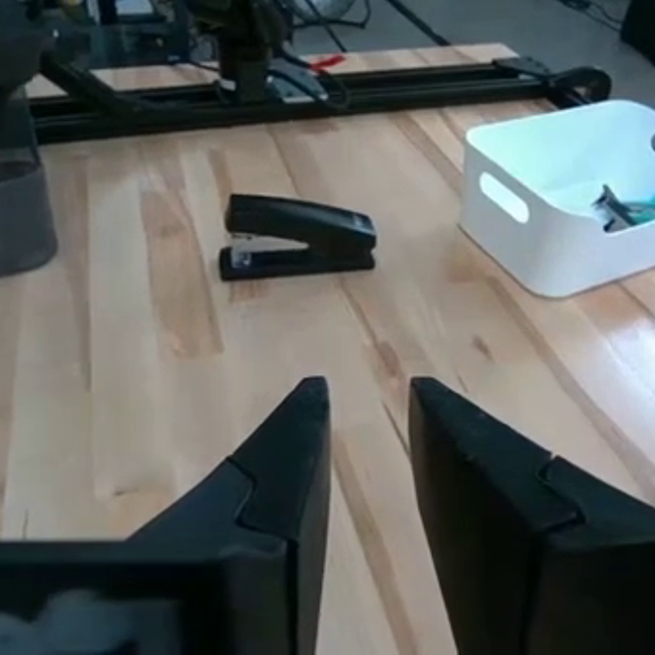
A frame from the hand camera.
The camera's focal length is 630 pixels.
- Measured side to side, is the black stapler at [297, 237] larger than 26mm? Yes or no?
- Yes.
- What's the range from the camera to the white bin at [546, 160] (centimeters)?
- 56.2cm.
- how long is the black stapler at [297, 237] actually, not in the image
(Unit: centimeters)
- 10.8cm.
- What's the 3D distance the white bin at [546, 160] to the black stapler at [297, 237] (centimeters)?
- 24.9cm.
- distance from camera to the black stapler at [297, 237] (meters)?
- 0.473m.
